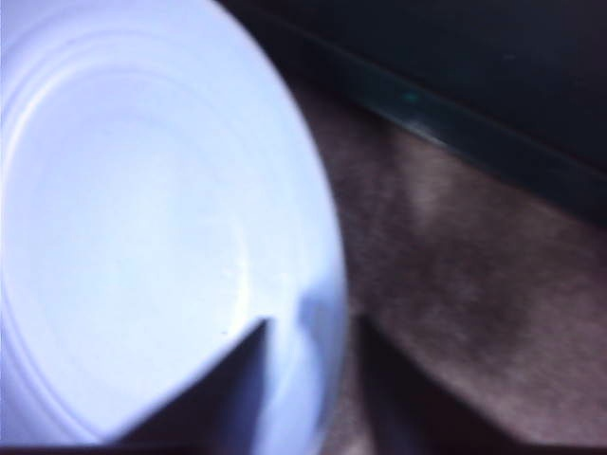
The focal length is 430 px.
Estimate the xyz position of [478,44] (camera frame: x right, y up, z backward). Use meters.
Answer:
(0.041, 0.045, -0.107)

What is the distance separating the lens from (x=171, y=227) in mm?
134

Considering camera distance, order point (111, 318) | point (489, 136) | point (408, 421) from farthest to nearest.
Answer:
point (111, 318), point (489, 136), point (408, 421)

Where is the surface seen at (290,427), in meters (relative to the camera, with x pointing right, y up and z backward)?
(-0.006, -0.060, -0.128)

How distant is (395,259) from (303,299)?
2.9 cm

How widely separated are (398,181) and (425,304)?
1.39 inches

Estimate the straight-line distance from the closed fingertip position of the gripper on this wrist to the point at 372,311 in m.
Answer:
0.018

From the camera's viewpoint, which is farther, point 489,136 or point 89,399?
point 89,399

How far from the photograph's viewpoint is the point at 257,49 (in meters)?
0.129

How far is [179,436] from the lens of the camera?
0.067 m

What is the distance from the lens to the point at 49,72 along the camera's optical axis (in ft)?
0.465

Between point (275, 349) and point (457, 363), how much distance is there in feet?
0.170

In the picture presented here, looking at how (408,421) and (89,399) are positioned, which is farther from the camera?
(89,399)

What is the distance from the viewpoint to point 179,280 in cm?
13.5

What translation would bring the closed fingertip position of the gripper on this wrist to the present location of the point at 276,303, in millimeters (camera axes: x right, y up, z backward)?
(-11, 7, -3)

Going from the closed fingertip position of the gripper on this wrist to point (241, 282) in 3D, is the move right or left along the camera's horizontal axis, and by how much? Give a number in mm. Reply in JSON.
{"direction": "left", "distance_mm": 22}

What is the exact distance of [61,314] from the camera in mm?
151

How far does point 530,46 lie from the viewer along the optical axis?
0.102m

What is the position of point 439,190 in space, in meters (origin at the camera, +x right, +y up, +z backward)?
(0.034, 0.010, -0.115)

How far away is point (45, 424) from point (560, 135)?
0.188 m

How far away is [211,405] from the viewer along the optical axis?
75mm

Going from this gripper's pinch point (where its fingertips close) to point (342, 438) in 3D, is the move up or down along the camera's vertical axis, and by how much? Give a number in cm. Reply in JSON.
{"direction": "down", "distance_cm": 3.7}

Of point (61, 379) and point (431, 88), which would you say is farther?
point (61, 379)

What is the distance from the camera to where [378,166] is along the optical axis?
121 millimetres

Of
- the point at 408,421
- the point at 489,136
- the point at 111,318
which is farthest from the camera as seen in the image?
the point at 111,318

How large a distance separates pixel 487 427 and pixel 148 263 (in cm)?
10.8

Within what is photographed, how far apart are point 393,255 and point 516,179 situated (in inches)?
1.47
